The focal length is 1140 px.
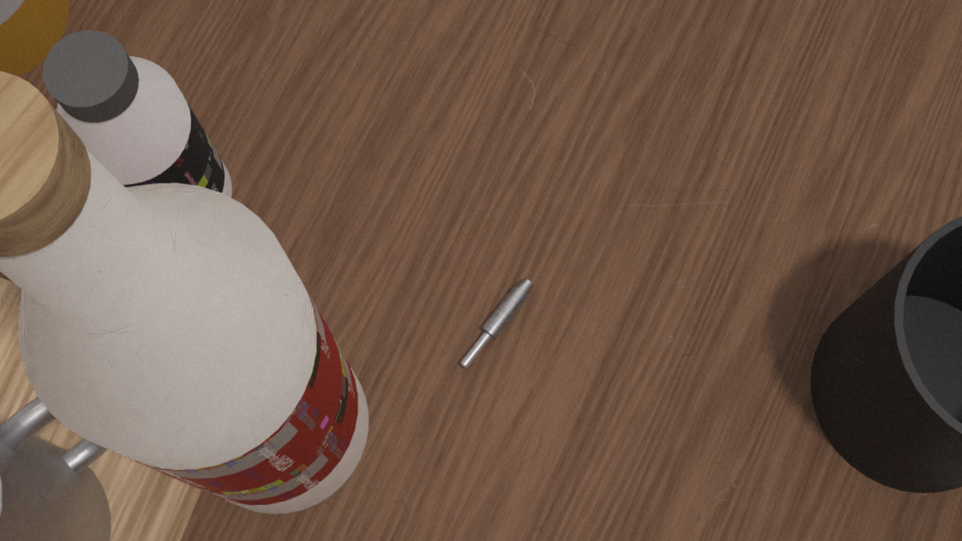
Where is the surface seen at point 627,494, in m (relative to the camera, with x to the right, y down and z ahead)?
(0.062, 0.094, 0.479)

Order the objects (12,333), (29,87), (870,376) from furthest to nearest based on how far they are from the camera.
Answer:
(12,333)
(870,376)
(29,87)

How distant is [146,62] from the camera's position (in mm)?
437

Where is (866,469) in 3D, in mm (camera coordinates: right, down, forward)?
(159, 82, 472)

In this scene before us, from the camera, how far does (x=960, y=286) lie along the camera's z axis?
1.562 feet

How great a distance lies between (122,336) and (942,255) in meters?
0.32

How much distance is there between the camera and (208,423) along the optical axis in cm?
29.7

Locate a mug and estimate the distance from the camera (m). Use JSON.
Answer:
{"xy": [48, 484], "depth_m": 0.416}

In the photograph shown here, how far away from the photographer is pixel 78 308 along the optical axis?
0.25m

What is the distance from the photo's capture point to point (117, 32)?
21.46 inches

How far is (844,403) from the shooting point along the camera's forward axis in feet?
1.48

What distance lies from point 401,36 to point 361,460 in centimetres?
20.1

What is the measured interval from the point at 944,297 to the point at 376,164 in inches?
10.10

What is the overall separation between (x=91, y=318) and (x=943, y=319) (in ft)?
1.23

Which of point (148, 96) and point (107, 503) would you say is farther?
point (107, 503)

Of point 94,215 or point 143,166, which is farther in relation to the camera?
point 143,166

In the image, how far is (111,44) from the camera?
1.329 feet

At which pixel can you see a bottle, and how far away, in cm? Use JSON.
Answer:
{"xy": [131, 114], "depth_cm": 41.7}

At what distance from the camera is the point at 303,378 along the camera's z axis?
13.16 inches
